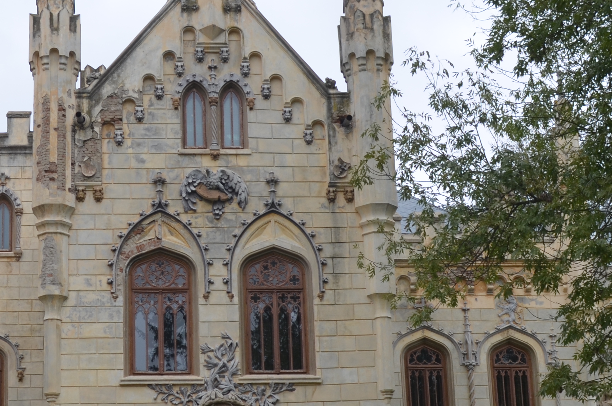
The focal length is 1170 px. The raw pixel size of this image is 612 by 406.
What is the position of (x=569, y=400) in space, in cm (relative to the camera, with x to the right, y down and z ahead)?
(703, 531, 3196)

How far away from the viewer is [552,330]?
32.9 metres

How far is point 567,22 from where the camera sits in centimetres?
1905

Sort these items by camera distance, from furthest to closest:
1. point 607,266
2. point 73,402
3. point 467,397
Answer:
point 467,397, point 73,402, point 607,266

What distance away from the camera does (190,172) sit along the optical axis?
89.6 ft

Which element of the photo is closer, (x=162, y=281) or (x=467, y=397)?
(x=162, y=281)

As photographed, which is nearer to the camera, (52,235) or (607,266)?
(607,266)

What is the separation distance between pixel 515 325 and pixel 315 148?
28.4 feet

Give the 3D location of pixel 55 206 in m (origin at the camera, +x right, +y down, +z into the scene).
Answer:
(-5.69, 0.07, 26.15)

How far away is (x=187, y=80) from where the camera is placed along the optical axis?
28.0m

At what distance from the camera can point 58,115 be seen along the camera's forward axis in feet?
88.3

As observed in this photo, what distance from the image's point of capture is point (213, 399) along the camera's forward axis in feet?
84.6

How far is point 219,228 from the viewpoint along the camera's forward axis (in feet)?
88.5

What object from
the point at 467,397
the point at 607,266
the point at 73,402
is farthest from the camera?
the point at 467,397

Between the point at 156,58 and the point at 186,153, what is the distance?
250cm

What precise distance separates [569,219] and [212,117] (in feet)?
37.6

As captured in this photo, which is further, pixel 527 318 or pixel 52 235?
pixel 527 318

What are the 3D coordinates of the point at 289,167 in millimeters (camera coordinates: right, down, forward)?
(-418, -830, 27693)

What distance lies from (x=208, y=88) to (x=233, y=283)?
4834mm

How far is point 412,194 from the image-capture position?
2067cm

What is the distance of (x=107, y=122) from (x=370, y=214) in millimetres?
6523

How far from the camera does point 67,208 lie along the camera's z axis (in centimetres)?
2632

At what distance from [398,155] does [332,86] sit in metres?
7.87
